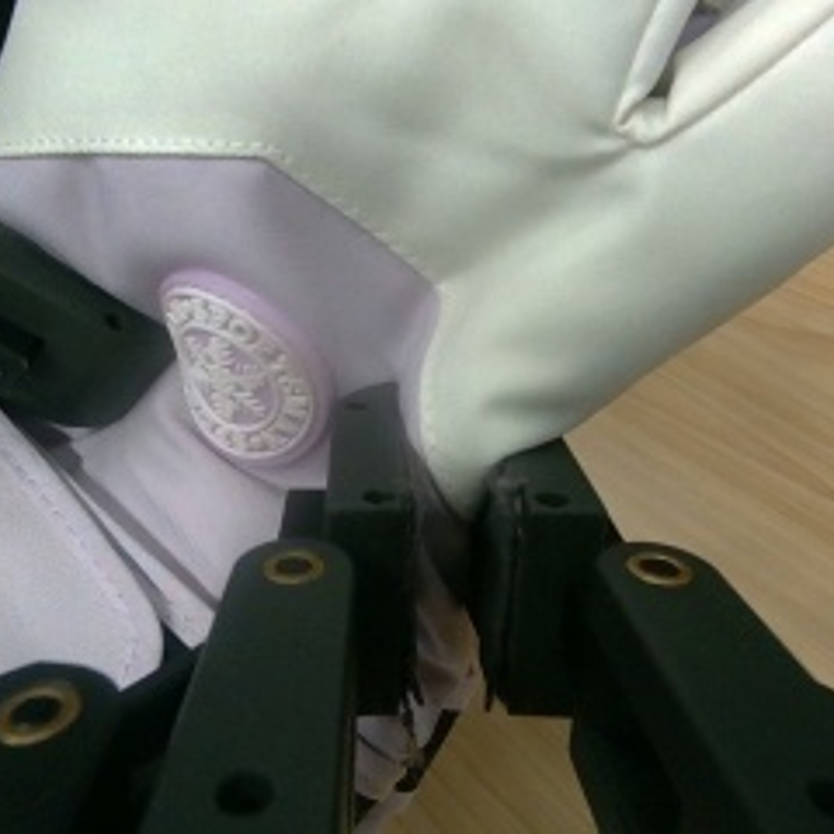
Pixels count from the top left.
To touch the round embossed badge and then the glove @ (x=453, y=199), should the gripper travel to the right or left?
right
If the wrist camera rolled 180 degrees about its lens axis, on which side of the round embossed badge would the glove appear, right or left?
left
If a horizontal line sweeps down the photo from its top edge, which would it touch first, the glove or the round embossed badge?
the glove
